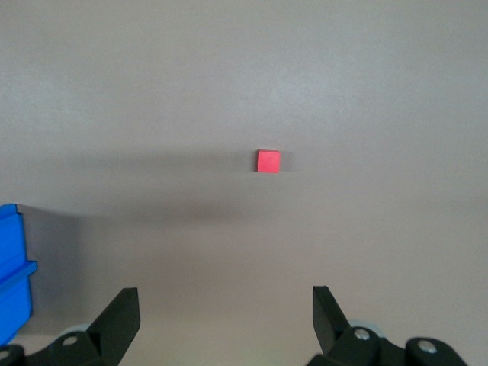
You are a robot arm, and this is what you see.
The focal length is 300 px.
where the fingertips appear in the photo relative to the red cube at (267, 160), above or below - below
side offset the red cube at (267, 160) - right: 5.0 cm
